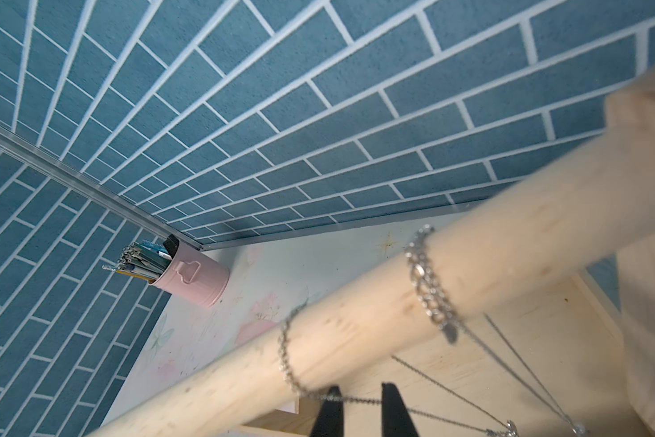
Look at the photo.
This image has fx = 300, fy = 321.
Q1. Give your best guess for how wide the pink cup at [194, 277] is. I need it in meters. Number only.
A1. 0.113

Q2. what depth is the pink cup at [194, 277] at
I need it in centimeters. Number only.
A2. 58.5

